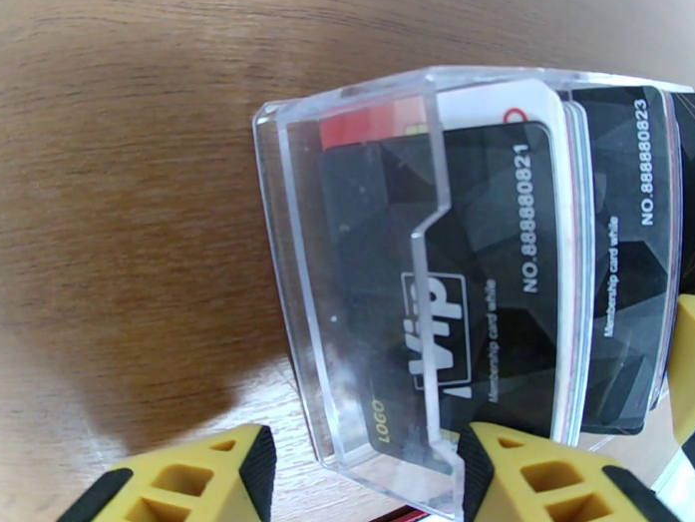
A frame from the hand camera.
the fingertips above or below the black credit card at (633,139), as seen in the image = below
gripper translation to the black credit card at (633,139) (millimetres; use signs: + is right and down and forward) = (51, -67, 15)
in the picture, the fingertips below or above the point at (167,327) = below
